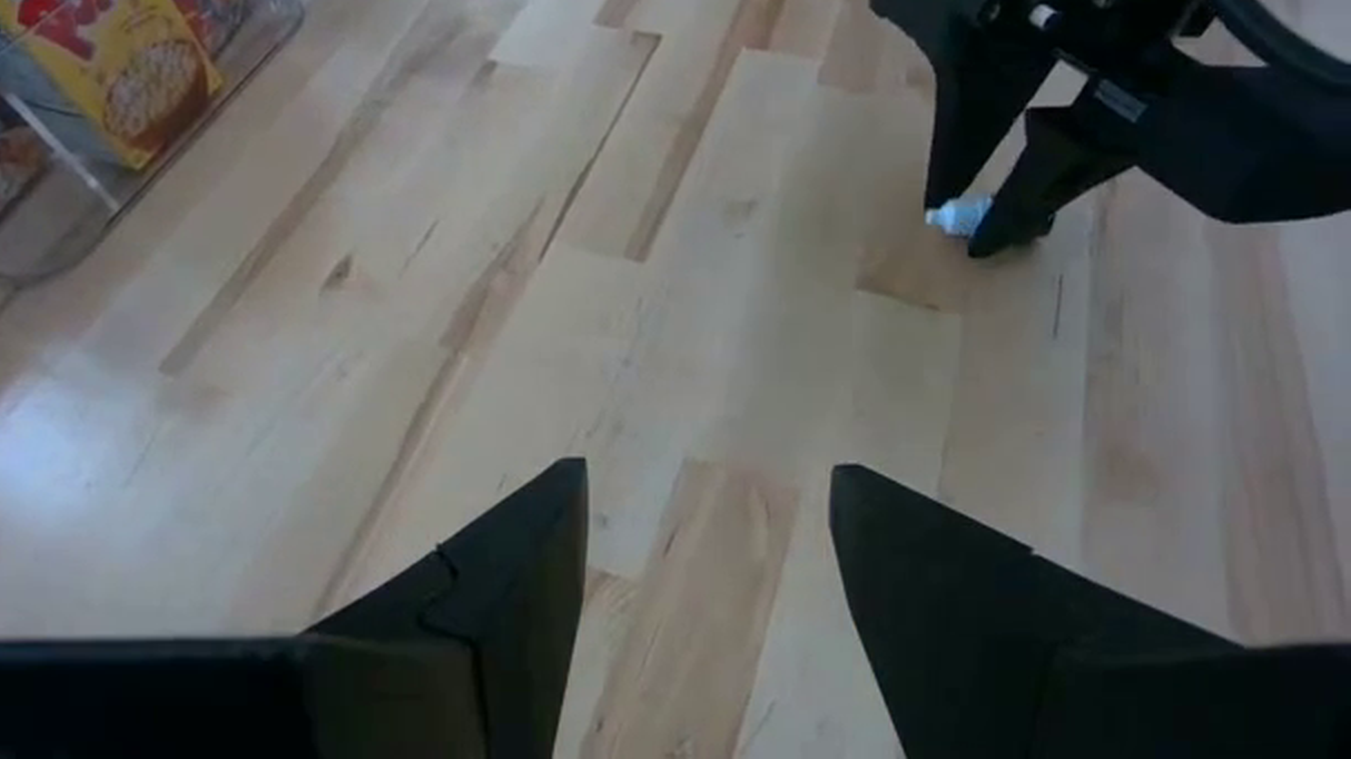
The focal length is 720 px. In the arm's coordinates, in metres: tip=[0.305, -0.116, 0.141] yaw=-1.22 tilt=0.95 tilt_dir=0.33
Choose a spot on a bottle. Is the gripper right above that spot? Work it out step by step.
Bottle: at (958, 217)
Spot straight below the gripper: (665, 675)
Error right in the picture ≈ 0.122 m
Error up in the picture ≈ 0.171 m
Picture right, in the arm's axes = (cos(yaw), sin(yaw)) = (cos(-1.22), sin(-1.22)) = (0.344, -0.939)
Picture up, in the arm's axes = (-sin(yaw), cos(yaw)) = (0.939, 0.344)
Move = error right · picture right + error up · picture up = 0.122 · (0.344, -0.939) + 0.171 · (0.939, 0.344) = (0.203, -0.056) m
New position = tip + move = (0.305, -0.116) + (0.203, -0.056) = (0.508, -0.172) m
Distance to move = √(0.203² + (-0.056)²) = 0.211 m
Lined up (within 0.02 m)? 0.211 ≥ 0.02, so no
